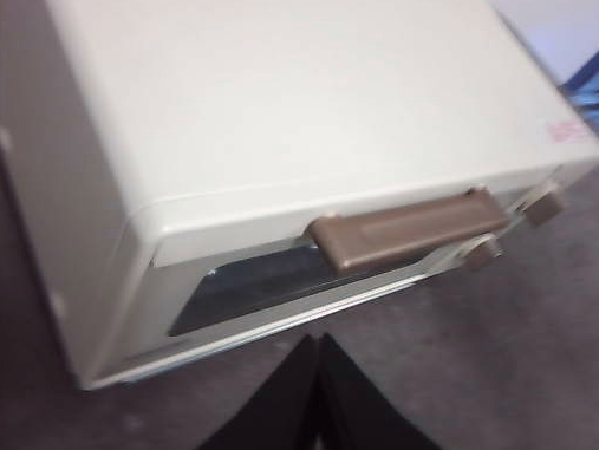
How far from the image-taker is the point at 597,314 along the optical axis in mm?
638

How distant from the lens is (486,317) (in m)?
0.551

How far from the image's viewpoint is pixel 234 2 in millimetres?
288

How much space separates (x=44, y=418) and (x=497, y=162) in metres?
0.313

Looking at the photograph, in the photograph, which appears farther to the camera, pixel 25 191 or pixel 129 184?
pixel 25 191

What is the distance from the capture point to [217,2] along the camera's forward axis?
281mm

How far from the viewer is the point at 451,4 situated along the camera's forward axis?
420 millimetres

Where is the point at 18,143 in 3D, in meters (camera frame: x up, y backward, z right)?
(0.049, -0.329, -0.168)

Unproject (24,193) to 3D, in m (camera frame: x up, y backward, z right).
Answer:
(0.020, -0.339, -0.169)

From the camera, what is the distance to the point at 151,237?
0.198 metres

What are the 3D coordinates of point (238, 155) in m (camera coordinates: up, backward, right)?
(0.030, -0.228, -0.026)

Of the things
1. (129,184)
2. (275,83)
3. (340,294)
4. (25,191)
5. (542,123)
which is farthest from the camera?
(340,294)

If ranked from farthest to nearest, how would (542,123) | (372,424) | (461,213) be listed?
(542,123), (461,213), (372,424)

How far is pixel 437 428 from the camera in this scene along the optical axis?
44.7 centimetres

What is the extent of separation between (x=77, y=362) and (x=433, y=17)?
33.0 cm

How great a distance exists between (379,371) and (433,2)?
29.9 centimetres

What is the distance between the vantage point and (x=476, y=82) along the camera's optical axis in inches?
14.35

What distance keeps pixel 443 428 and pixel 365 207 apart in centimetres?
27.5

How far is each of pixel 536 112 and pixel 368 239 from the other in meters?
0.208

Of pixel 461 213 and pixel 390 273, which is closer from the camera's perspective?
pixel 461 213

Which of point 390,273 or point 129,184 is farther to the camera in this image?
point 390,273

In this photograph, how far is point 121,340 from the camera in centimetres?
27.7

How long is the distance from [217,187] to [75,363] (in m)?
0.169
